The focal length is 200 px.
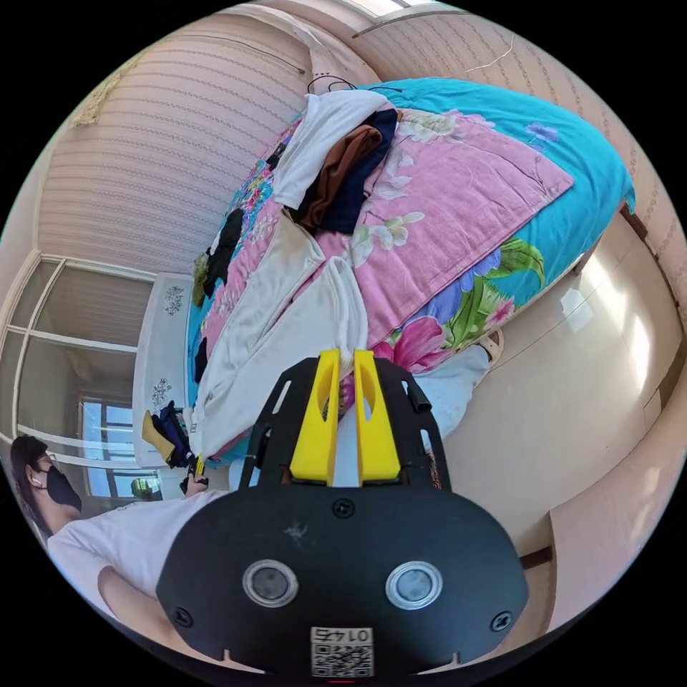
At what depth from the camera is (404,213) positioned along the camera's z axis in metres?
0.317

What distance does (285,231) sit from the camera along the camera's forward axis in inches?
21.86

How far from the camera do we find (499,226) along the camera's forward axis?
209 mm

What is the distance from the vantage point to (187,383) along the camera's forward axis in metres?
1.518

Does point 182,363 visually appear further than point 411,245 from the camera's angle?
Yes

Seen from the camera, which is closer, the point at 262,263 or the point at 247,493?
the point at 247,493

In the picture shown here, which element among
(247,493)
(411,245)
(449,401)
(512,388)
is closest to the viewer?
(247,493)

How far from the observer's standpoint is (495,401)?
0.672m

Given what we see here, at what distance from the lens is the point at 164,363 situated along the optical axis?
144.4 centimetres

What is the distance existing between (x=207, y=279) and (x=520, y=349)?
1.939 metres

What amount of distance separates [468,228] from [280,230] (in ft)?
1.851

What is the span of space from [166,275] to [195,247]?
0.517 m

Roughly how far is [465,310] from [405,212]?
0.702 ft

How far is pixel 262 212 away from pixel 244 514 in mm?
1085

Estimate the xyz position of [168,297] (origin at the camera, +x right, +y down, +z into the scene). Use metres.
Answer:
(-1.964, -0.591, 1.735)

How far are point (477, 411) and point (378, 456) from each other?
0.886m

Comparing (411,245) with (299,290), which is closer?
(411,245)

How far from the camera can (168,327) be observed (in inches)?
63.52

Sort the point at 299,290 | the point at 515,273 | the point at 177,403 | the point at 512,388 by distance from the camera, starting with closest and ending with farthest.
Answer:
the point at 515,273
the point at 299,290
the point at 512,388
the point at 177,403

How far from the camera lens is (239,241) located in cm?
102.0

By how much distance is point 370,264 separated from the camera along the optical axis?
359 millimetres

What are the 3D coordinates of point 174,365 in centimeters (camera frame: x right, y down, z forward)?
(-156.9, 14.9, 150.9)

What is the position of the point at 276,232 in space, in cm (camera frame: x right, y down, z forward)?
(-22.9, -41.1, 62.0)
